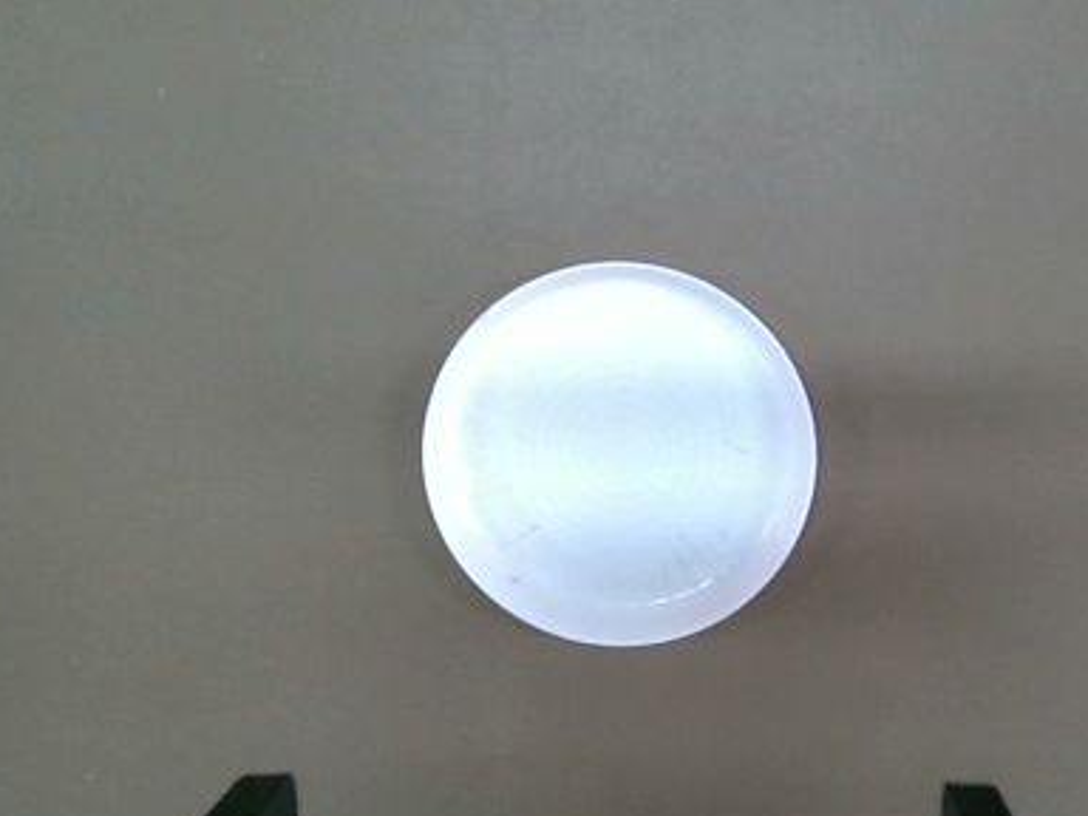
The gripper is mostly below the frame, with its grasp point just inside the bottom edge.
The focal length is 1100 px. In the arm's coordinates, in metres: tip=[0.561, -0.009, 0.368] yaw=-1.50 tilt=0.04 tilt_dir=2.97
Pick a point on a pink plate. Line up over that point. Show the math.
Pink plate: at (619, 454)
Going straight down, the gripper lands at: (678, 417)
Offset right in the picture ≈ -0.029 m
Offset up in the picture ≈ -0.018 m
Picture right, in the arm's axes = (cos(yaw), sin(yaw)) = (cos(-1.50), sin(-1.50)) = (0.071, -0.997)
Picture up, in the arm's axes = (-sin(yaw), cos(yaw)) = (0.997, 0.071)
Move = offset right × picture right + offset up × picture up = -0.029 × (0.071, -0.997) + (-0.018) × (0.997, 0.071) = (-0.020, 0.028) m
Target = tip + move = (0.561, -0.009) + (-0.020, 0.028) = (0.541, 0.019) m
Length of the move = √((-0.020)² + 0.028²) = 0.034 m
Lined up before the move (within 0.02 m)? 0.034 ≥ 0.02, so no
